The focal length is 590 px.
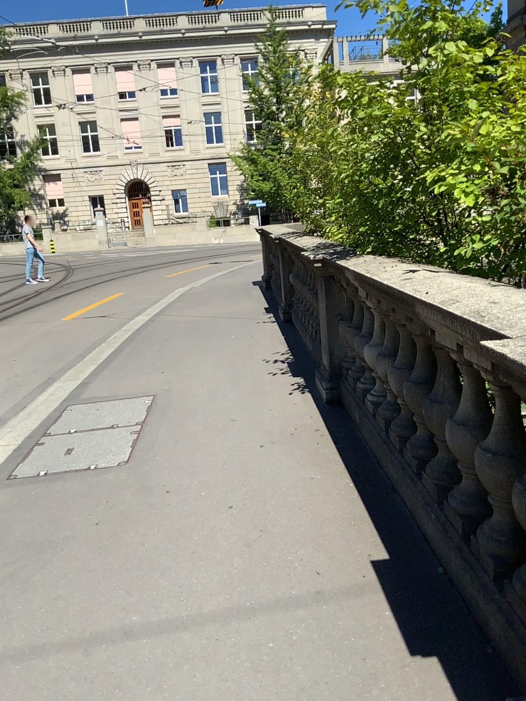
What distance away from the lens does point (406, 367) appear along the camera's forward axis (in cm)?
284

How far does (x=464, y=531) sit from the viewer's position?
2.11 metres

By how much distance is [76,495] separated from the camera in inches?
124

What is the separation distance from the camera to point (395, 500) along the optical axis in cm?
276

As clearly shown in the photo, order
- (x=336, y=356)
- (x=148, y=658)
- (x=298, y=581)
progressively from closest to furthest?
1. (x=148, y=658)
2. (x=298, y=581)
3. (x=336, y=356)

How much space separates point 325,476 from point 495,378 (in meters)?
1.62

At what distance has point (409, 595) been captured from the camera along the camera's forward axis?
82.9 inches

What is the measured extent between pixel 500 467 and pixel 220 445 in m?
2.11

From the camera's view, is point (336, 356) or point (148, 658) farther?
point (336, 356)

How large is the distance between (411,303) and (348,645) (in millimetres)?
1211

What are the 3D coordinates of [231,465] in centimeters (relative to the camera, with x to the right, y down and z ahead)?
(-18, 65, 337)

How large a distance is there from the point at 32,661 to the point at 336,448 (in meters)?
1.96

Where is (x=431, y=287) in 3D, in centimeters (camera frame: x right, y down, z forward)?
(60, -23, 212)

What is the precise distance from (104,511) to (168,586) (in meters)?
0.78

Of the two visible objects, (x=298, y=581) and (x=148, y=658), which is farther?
(x=298, y=581)

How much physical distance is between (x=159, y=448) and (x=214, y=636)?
5.92 feet

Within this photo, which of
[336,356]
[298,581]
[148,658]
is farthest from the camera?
[336,356]

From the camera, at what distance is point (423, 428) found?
249 centimetres

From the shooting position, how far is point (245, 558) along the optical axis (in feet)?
7.96

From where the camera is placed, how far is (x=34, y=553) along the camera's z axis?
2.63 meters

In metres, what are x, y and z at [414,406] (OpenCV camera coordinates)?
(0.65, 0.24, 2.52)

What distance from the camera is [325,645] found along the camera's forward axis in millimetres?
1909
